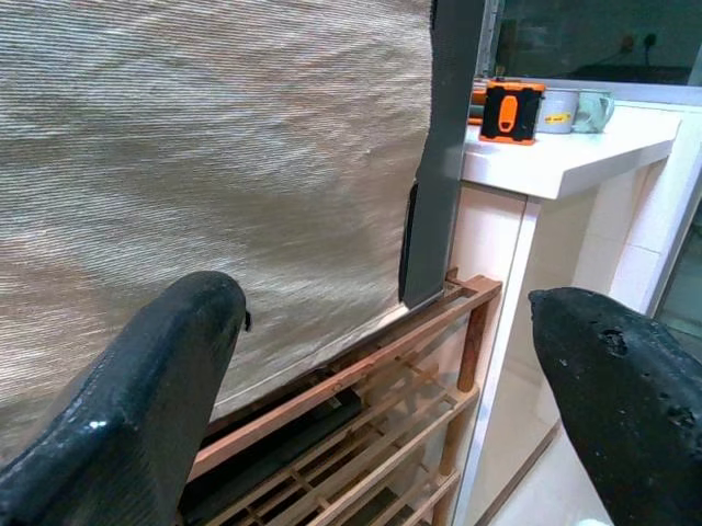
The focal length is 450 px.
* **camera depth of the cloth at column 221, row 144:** 25 cm
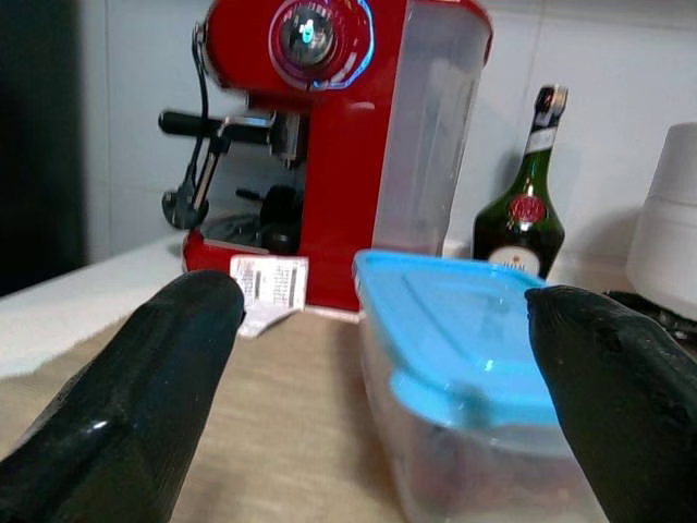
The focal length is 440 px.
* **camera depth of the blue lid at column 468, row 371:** 15 cm
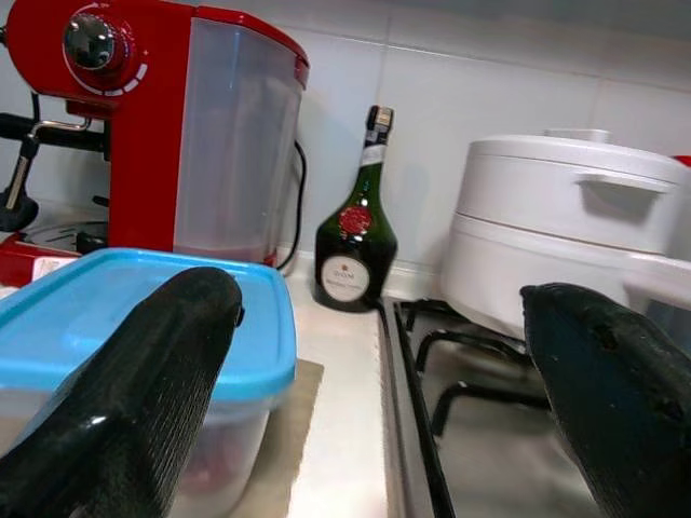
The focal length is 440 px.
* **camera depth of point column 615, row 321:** 7 cm
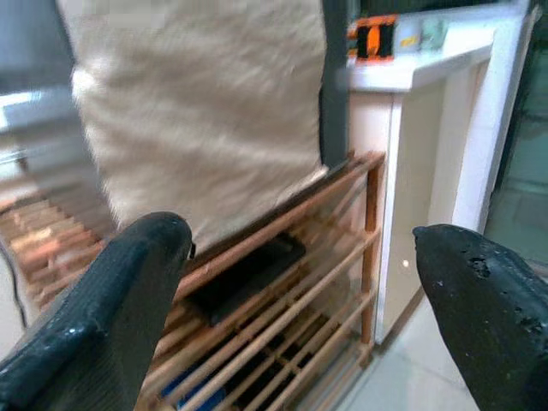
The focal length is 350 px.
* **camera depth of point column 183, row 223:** 10 cm
